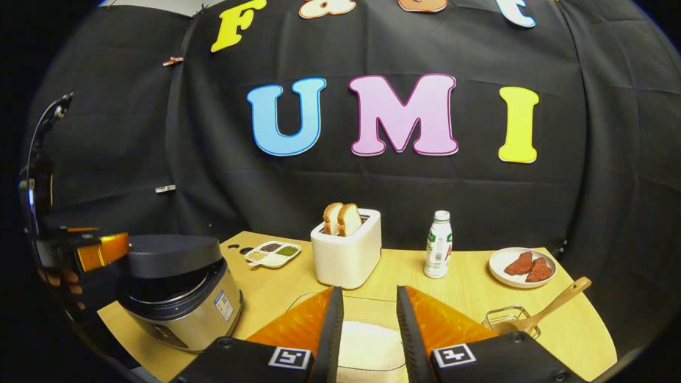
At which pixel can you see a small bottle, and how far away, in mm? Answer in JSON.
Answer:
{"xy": [438, 254], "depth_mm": 542}

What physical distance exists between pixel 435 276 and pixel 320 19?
1.111 metres

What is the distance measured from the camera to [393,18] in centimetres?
65.0

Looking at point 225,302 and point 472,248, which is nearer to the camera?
point 225,302

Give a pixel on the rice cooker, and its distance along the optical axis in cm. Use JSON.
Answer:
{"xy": [189, 295], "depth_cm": 28.5}

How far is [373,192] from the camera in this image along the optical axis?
830mm

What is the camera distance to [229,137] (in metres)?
0.882

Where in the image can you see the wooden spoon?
(555, 303)

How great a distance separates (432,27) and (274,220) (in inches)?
42.02

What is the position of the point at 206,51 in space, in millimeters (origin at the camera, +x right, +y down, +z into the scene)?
(-671, -736, 791)

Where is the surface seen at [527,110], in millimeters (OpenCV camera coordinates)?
(673, -335, 611)

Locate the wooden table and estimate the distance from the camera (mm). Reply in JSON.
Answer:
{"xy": [454, 295], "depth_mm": 475}

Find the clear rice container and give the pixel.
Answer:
(370, 350)

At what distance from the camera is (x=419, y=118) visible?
730mm

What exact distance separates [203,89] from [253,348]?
111.6 centimetres

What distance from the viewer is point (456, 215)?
2.534ft

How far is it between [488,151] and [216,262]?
874 millimetres

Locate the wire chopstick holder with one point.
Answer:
(509, 319)

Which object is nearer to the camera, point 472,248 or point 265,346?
point 265,346

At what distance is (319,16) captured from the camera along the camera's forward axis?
705 millimetres

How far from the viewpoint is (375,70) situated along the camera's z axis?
28.43 inches

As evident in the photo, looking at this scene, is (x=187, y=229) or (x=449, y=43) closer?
(x=449, y=43)

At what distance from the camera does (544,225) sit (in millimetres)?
681
